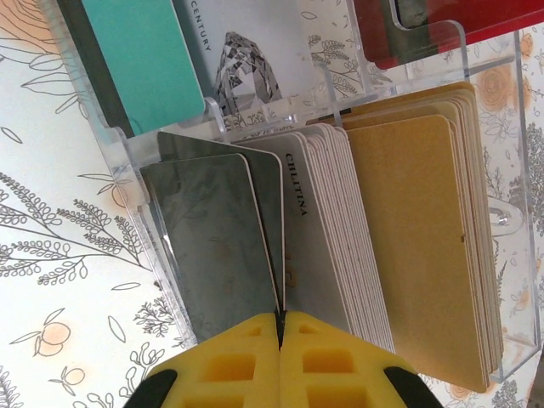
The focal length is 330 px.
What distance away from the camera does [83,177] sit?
0.417 feet

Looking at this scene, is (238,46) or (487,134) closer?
(238,46)

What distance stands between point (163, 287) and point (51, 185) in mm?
61

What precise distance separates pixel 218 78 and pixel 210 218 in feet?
0.143

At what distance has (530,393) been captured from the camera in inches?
13.53

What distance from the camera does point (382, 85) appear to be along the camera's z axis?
7.70 inches

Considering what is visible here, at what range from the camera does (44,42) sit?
11.7 cm

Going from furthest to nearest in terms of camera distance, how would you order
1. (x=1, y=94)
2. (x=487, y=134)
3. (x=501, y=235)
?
(x=501, y=235) > (x=487, y=134) > (x=1, y=94)

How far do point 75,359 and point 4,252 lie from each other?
51 millimetres

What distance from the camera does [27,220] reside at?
120 mm

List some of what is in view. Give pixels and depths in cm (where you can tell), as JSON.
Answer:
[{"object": "grey credit card", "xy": [212, 246], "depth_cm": 10.8}, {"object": "clear plastic rack", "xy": [501, 221]}]

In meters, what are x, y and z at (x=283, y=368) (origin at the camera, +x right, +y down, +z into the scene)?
(0.002, 0.032, 0.063)

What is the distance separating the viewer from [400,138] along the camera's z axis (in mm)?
84

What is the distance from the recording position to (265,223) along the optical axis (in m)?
0.086

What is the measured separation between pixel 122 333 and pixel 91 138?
0.268 feet

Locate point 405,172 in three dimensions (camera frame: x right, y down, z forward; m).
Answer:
(0.034, -0.008, 0.087)

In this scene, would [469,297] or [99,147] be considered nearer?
[469,297]

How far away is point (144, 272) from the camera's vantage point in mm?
142
